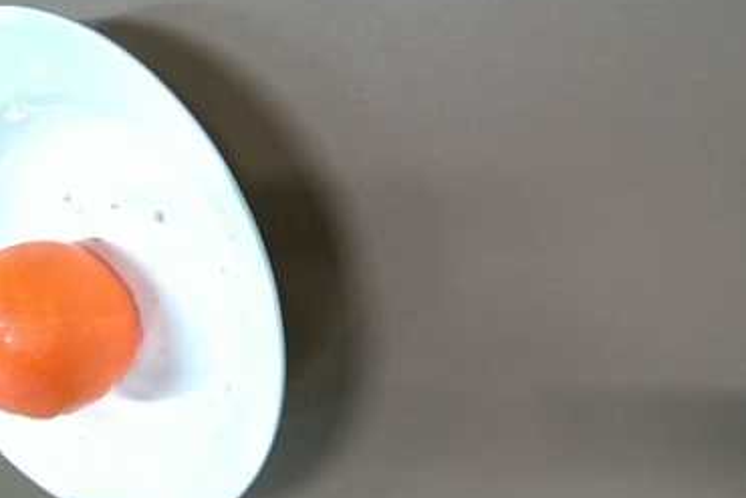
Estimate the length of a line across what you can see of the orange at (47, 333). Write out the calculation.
Real size ~ 7.3 cm
Opposite edges: (5, 248), (83, 405)
Apparent size = sqrt((83 - 5)**2 + (405 - 248)**2) = 175 px
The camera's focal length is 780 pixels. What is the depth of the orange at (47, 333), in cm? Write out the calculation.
Distance from the camera = focal length * real size / apparent size = 780 * 7.3 / 175 = 32.5 cm
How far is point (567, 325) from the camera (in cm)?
26.7
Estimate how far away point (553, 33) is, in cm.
23.7
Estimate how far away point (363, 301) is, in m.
0.300
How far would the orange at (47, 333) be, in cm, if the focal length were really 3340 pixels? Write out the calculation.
Distance from the camera = focal length * real size / apparent size = 3340 * 7.3 / 175 = 139.3 cm
